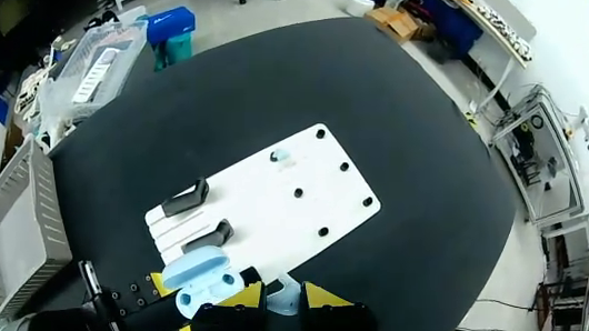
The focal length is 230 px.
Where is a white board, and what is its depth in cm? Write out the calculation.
Location: (276, 224)
Opposite edges: (233, 164), (293, 268)
Apparent span = √((293 − 233)² + (268 − 164)²) = 120 px
Physical span ≈ 16.0 cm
Distance = focal length × physical span / apparent span = 230 × 16.0 / 120 = 30.7 cm
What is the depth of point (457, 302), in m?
0.300
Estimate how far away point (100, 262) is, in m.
0.258
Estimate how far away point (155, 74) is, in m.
0.363
